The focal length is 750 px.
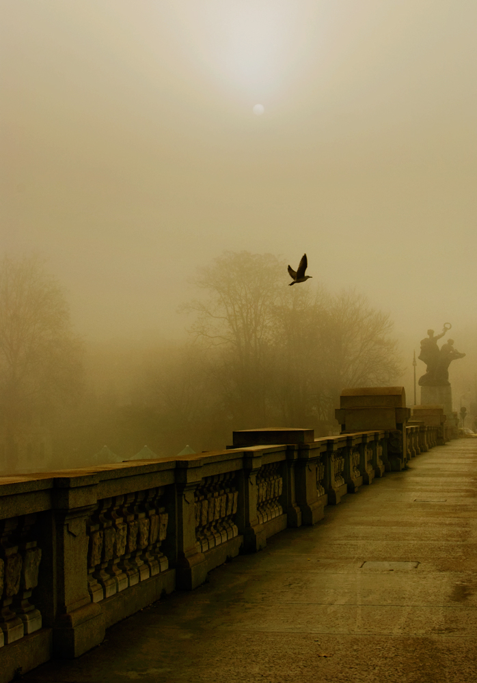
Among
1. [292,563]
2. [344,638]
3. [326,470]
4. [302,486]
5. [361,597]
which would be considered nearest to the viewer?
[344,638]

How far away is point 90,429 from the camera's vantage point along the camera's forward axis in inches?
2249

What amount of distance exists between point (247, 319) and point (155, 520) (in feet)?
175

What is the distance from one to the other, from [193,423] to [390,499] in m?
46.4

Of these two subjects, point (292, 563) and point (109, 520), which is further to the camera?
point (292, 563)

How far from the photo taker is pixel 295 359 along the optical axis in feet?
194

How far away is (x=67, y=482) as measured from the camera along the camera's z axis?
13.4 feet

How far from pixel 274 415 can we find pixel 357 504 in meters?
48.9

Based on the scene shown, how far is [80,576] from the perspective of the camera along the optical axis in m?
4.33

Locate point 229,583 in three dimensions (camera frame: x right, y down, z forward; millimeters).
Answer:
(-76, 1992, 6156)

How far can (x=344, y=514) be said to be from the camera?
35.1 ft

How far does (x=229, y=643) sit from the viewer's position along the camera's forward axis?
14.7ft

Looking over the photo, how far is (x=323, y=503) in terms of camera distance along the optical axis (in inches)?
417

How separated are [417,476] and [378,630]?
1364 centimetres

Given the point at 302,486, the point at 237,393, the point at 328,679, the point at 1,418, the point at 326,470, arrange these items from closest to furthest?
the point at 328,679 → the point at 302,486 → the point at 326,470 → the point at 1,418 → the point at 237,393

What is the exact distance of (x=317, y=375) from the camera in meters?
57.8

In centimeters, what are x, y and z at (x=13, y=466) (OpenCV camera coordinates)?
(-1524, 849, 5069)

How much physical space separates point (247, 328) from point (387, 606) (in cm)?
5347

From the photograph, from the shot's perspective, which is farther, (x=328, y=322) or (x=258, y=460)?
(x=328, y=322)

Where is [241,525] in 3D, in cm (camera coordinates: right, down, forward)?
(3, 187, 760)

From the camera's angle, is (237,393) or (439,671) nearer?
(439,671)

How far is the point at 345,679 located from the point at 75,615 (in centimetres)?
152

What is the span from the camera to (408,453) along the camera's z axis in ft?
81.7
